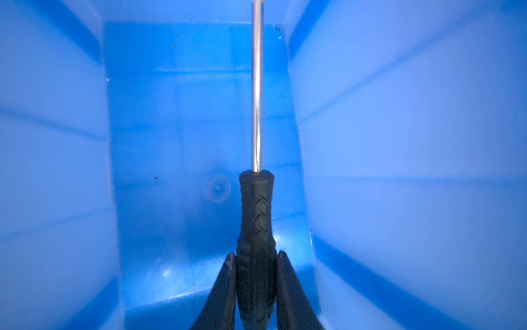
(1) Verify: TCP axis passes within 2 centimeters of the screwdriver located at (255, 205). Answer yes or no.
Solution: No.
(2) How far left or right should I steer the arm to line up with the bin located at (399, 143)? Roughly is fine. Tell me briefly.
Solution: For the bin located at (399, 143): 5 centimeters right.
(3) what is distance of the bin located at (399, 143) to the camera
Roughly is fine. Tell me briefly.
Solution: Looks like 6 centimeters.
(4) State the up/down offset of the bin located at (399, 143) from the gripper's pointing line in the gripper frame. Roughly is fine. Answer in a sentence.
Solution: The bin located at (399, 143) is 6 centimeters up.
